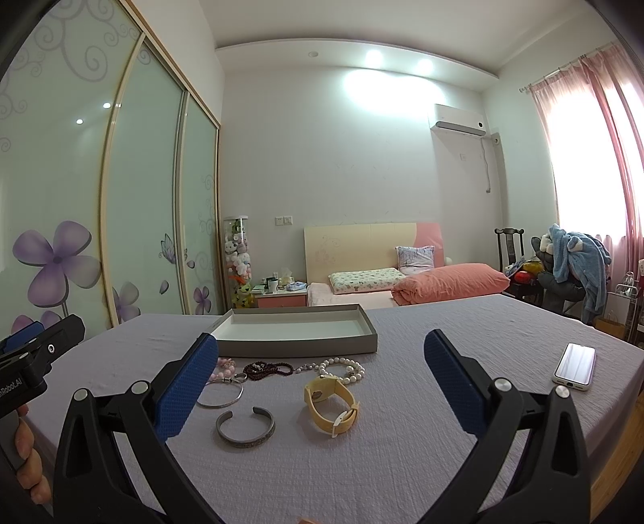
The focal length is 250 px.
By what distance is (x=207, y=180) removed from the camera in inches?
85.17

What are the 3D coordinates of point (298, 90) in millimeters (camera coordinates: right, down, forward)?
(-269, -1980, 2397)

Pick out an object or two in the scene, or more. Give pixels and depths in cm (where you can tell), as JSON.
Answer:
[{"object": "phone", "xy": [574, 366]}, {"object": "lavender-covered tabletop", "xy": [403, 463], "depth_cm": 16.3}, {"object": "yellow watch", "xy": [332, 403], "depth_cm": 27.7}]

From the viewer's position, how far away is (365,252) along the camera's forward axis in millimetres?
2498

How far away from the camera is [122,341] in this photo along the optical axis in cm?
43.0

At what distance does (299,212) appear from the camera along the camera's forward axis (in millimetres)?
2513

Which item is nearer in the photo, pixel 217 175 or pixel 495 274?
pixel 495 274

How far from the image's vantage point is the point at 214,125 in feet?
7.262

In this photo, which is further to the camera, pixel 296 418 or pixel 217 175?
pixel 217 175

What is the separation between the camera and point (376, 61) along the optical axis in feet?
7.312

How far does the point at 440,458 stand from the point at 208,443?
0.235 m

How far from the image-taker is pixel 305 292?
87.21 inches

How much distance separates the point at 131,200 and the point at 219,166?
1.546 meters

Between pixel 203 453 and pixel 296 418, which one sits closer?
pixel 203 453

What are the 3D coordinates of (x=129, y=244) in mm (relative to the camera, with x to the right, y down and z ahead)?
(-1029, -88, 1035)

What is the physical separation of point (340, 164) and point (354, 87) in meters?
1.064

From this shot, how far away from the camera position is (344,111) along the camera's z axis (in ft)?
8.039

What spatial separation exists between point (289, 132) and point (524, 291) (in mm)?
2924
